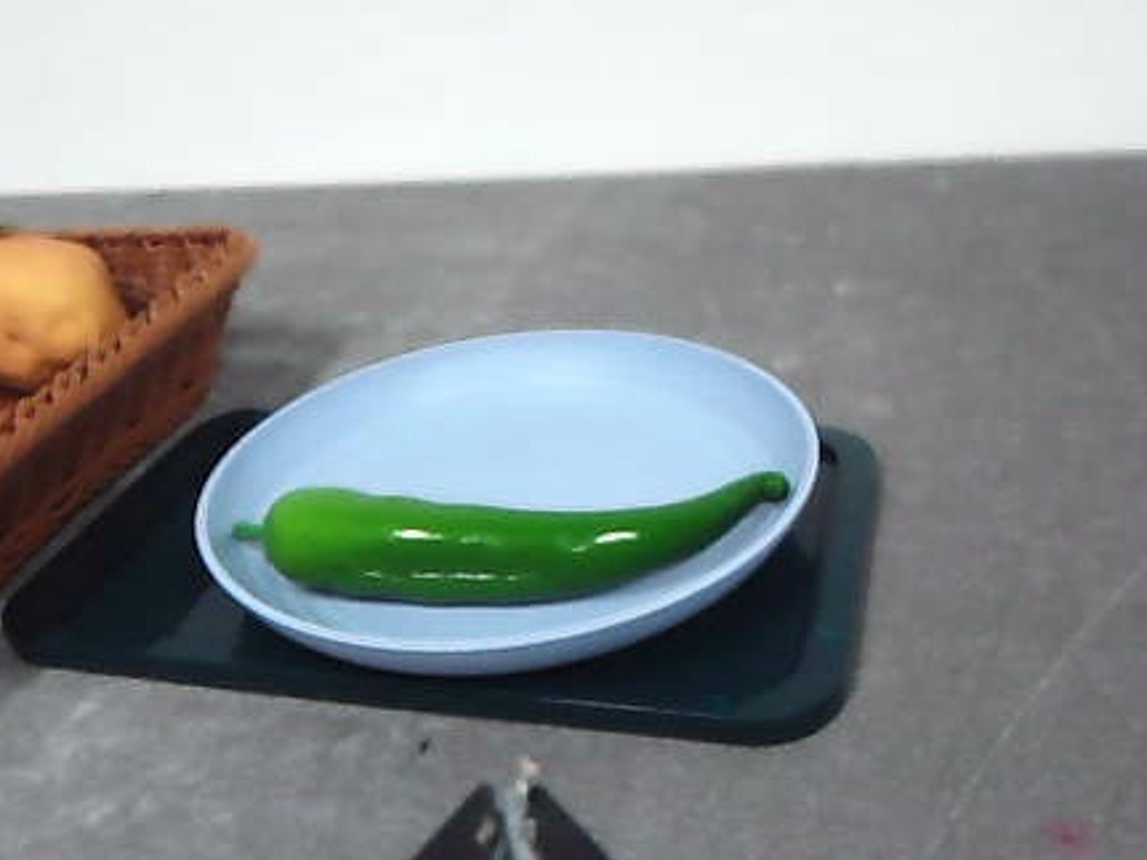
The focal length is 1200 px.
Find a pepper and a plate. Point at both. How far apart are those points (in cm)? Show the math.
Pepper: at (341, 541), depth ≈ 36.0 cm
Plate: at (530, 416), depth ≈ 45.4 cm
Gap across the image ≈ 7.8 cm
Depth gap = 45.4 - 36.0 = 9.4 cm
Total distance = √(gap across the image² + depth gap²) = √(7.8² + 9.4²) = 12.2 cm
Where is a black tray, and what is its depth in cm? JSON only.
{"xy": [757, 669], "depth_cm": 32.6}
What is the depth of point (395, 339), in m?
0.566
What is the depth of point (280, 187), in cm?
80.7
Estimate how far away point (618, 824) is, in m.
0.293
